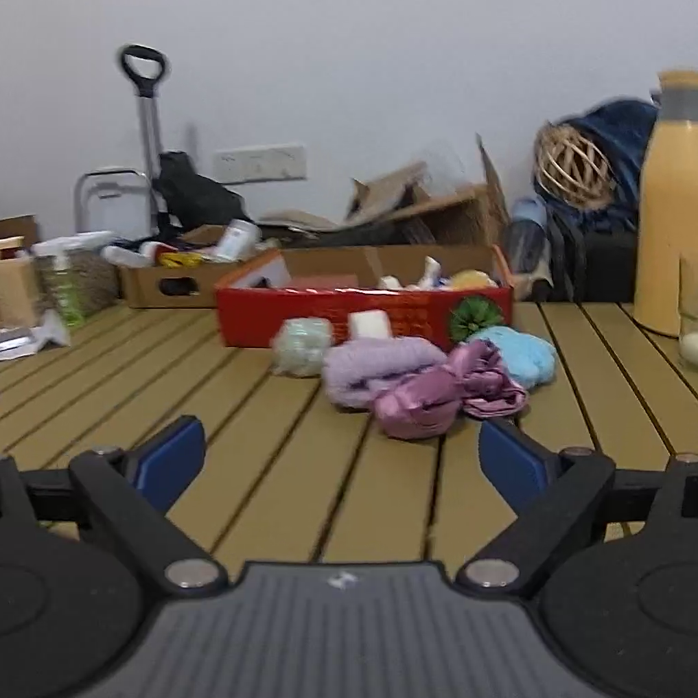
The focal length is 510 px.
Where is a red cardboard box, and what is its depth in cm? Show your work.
Pixel: (298, 305)
Edges: (215, 295), (511, 297)
Apparent size = √((511 − 215)² + (297 − 295)²) = 296 px
Actual size ≈ 32.3 cm
Depth = focal length × actual size ÷ apparent size = 510 × 32.3 ÷ 296 = 55.7 cm
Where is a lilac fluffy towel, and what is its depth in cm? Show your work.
Pixel: (377, 368)
Edges: (326, 394), (417, 338)
Apparent size = √((417 − 326)² + (394 − 338)²) = 107 px
Actual size ≈ 9.6 cm
Depth = focal length × actual size ÷ apparent size = 510 × 9.6 ÷ 107 = 45.8 cm
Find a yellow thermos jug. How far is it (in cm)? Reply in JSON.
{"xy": [687, 213], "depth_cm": 46.8}
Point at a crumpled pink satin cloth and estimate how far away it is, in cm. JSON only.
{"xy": [432, 390], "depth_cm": 36.4}
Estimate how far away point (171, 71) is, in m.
1.285
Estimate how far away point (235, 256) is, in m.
0.738
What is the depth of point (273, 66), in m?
1.228
